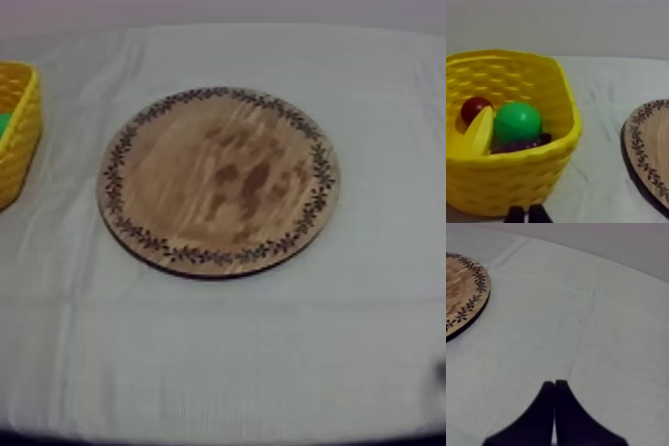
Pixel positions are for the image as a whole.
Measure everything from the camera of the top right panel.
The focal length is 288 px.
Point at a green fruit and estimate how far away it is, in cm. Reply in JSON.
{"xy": [519, 122], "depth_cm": 37.2}
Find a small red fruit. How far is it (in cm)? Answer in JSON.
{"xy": [473, 109], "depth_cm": 40.2}
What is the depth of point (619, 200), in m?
0.346
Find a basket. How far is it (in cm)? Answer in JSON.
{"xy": [492, 185], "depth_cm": 26.9}
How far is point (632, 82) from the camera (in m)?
0.569
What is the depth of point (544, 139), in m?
0.379
